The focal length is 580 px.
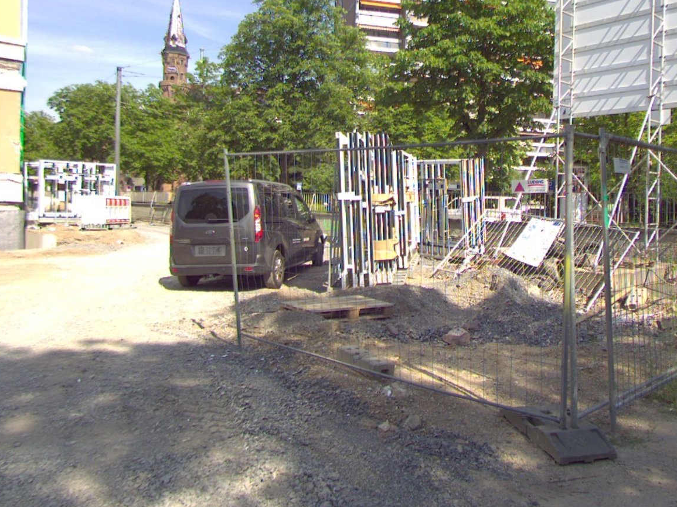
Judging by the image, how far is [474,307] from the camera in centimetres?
797

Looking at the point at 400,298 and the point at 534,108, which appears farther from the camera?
the point at 534,108

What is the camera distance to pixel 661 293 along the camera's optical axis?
29.8 ft

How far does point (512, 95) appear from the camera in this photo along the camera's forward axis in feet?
59.8

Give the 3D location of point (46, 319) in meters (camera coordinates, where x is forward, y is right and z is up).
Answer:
(7.55, -3.64, -0.78)

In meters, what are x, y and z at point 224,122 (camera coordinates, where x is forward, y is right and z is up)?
(29.20, -5.66, 6.33)

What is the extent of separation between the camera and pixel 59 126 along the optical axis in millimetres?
51395

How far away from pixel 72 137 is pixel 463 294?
51732 millimetres

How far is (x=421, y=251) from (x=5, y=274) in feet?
30.1

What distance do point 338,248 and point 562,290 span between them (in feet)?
12.9

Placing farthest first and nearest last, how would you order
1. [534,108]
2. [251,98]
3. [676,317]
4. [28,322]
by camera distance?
[251,98], [534,108], [28,322], [676,317]

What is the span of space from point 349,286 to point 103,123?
159ft

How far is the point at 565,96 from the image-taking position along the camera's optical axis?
13.0 meters

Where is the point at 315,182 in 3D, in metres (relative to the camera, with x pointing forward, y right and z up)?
(4.96, -0.19, 0.58)

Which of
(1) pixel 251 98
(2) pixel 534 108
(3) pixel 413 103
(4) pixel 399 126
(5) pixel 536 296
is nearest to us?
(5) pixel 536 296

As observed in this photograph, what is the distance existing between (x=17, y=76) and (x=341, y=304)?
56.0 feet

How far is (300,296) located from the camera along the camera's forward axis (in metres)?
8.56

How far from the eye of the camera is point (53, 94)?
53.5m

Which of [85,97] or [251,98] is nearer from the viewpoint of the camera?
[251,98]

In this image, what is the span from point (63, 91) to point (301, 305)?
54.4 m

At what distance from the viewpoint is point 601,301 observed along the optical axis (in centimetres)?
927

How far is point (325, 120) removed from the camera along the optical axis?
88.9 feet

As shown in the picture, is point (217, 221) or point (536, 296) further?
point (217, 221)
